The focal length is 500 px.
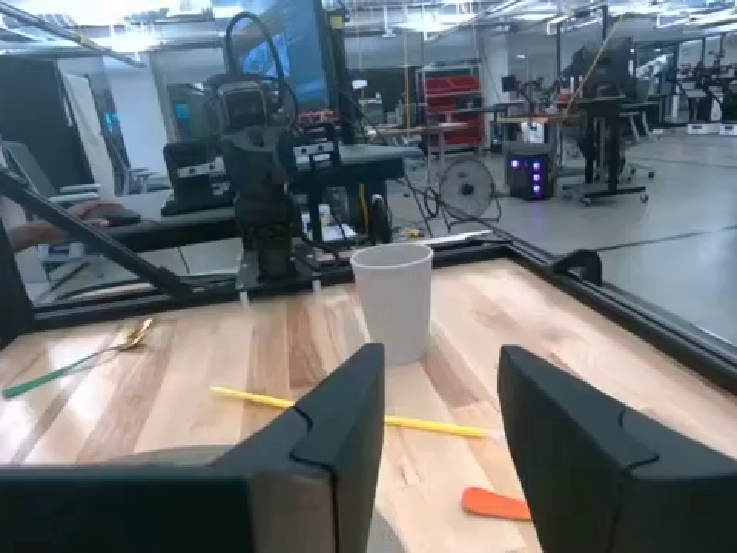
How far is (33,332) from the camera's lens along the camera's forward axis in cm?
70.4

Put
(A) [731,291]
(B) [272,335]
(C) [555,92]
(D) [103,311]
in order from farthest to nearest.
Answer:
(C) [555,92], (A) [731,291], (D) [103,311], (B) [272,335]

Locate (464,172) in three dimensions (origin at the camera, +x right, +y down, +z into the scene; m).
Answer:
(0.831, -0.890, 4.263)

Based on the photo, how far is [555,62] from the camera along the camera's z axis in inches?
196.71

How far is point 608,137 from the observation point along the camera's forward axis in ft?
14.009

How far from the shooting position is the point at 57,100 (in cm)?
332.5

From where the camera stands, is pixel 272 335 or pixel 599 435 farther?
pixel 272 335

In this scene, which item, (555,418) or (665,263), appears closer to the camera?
(555,418)

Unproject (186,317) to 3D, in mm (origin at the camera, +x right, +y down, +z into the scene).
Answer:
(-248, 56, 698)

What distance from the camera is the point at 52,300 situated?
30.15 inches

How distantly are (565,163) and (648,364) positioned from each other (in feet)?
17.265

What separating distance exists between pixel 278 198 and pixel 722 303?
262.4 centimetres

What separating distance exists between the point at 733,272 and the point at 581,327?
2.956 meters

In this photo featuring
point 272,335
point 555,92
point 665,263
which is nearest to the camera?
point 272,335

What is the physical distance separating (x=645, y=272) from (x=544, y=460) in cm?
330.1

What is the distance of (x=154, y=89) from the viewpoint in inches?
171.22

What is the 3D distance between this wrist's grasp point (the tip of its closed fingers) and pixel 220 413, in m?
0.390

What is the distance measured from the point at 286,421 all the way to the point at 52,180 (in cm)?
373.0

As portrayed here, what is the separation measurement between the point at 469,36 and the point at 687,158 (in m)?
2.944

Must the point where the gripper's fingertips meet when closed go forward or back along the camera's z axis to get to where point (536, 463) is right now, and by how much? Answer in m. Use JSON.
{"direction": "back", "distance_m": 0.025}

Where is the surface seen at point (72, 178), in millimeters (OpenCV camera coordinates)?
(-1903, -629, 3316)

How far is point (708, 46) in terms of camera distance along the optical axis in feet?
16.376

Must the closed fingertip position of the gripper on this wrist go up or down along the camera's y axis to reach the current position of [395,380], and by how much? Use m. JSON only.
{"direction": "down", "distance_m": 0.080}

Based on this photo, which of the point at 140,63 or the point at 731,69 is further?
the point at 731,69

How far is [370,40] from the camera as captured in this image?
4574mm

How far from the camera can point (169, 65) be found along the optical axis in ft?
14.235

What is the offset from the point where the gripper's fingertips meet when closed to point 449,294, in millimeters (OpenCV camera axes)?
(93, 5, 562)
